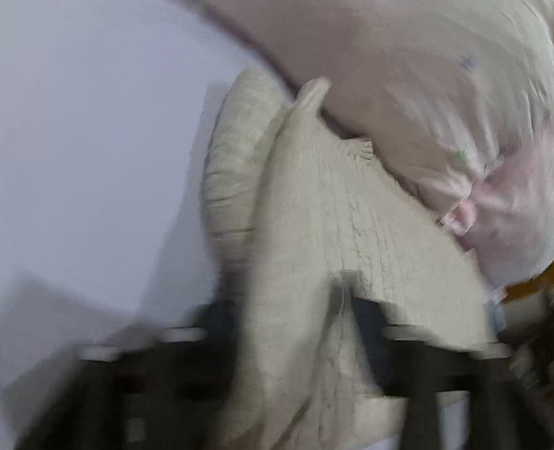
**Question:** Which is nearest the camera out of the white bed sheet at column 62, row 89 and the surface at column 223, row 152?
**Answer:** The white bed sheet at column 62, row 89 is nearer.

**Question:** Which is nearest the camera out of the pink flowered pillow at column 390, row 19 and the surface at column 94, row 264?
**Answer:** The surface at column 94, row 264 is nearer.

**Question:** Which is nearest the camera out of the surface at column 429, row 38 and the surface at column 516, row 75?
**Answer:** The surface at column 429, row 38 is nearer.

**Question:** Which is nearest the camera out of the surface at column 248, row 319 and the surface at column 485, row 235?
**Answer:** The surface at column 248, row 319 is nearer.

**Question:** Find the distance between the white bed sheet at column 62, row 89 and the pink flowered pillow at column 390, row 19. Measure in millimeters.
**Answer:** Close to 208mm.

